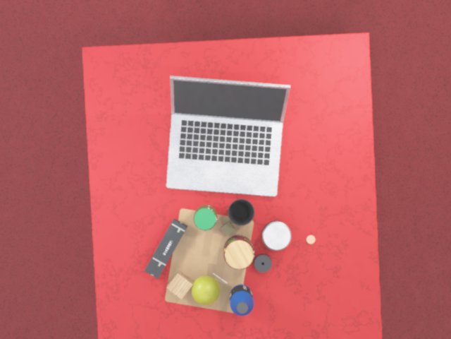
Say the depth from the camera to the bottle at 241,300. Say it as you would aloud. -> two hundred thirty-nine centimetres
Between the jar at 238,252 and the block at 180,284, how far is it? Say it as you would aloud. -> twenty-one centimetres
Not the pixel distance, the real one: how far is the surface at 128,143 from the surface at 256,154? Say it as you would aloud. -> thirty-seven centimetres
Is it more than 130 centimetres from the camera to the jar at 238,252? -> yes
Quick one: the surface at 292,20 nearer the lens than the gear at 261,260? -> no
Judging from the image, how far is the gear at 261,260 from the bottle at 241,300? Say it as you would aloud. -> eighteen centimetres
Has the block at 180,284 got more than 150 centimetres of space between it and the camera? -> yes
